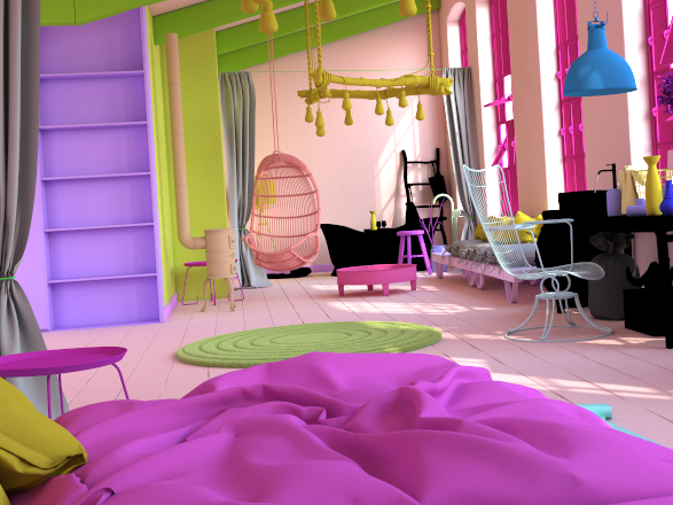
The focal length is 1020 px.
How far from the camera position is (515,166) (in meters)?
12.4

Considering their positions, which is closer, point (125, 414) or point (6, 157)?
point (125, 414)

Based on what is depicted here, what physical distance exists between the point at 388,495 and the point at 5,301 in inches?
126

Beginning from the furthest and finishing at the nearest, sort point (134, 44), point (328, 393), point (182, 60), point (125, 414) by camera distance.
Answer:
point (182, 60) → point (134, 44) → point (328, 393) → point (125, 414)

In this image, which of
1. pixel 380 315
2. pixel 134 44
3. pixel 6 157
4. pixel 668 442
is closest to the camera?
pixel 668 442

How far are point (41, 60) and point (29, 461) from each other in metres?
7.54

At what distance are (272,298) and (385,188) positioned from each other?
4.42 meters

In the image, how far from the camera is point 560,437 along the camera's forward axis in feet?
8.38

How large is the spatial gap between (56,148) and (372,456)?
7.72 metres

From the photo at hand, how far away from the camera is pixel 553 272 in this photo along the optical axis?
7.25 metres

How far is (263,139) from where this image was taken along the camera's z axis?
15058 mm

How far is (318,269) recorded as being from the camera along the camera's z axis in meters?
15.2

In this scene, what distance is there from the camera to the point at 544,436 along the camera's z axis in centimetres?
260

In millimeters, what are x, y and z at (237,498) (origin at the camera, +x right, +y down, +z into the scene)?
(-220, 554, 2339)

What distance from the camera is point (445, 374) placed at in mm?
3209

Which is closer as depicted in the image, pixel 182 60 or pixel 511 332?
pixel 511 332

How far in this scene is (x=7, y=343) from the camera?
16.2ft

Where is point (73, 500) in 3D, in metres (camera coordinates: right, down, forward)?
(-0.62, 0.58, 2.47)

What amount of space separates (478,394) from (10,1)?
3120 mm

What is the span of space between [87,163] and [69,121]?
1.41ft

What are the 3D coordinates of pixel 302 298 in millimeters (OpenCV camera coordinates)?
(-366, 498, 11061)

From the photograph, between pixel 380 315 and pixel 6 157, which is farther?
pixel 380 315

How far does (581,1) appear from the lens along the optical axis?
9099mm
